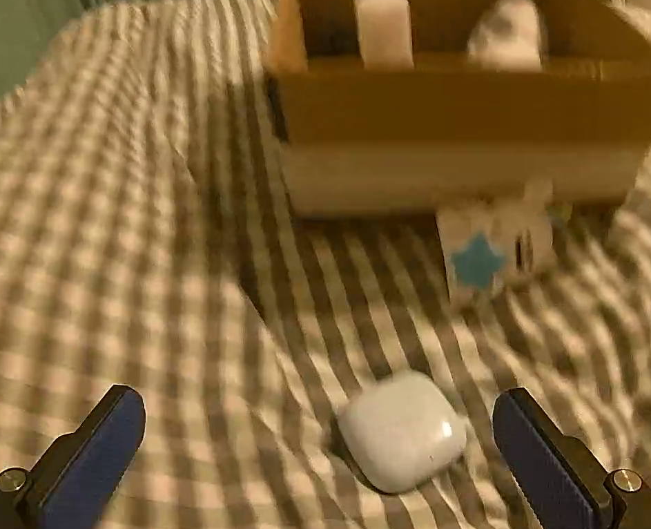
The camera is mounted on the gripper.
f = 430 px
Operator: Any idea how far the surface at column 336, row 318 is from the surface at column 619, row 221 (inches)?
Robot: Approximately 7.4 in.
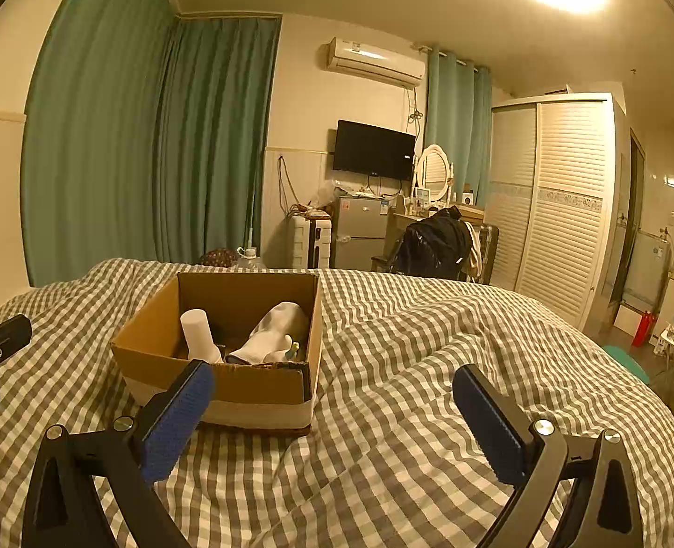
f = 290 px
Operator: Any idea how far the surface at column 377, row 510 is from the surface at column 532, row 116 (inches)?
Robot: Approximately 121.5 in.
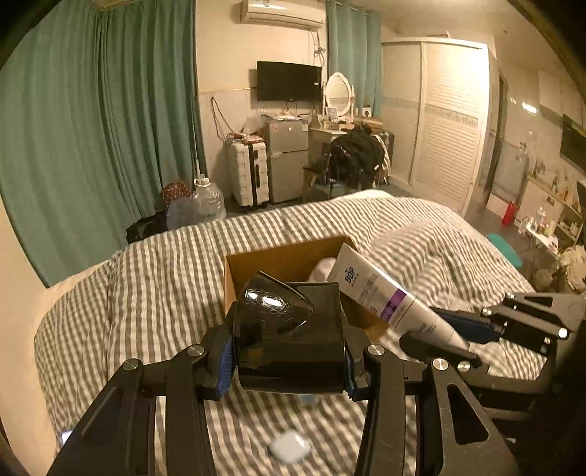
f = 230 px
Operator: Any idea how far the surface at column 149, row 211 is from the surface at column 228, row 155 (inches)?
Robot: Approximately 39.0 in.
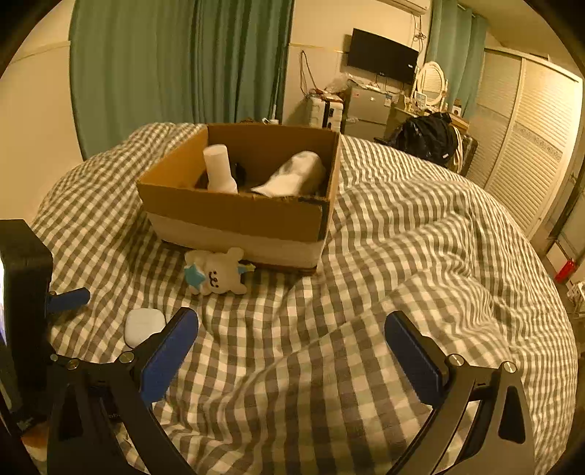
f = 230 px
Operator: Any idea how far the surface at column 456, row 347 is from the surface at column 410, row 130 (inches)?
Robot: Approximately 56.3 in.
